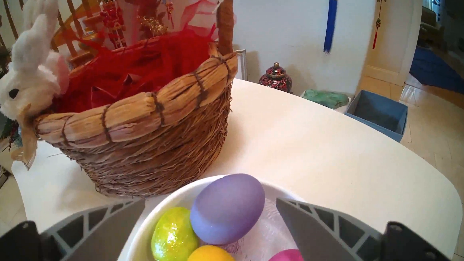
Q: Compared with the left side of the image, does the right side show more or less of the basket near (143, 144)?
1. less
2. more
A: 1
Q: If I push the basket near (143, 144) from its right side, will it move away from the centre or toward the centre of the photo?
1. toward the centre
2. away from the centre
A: 2
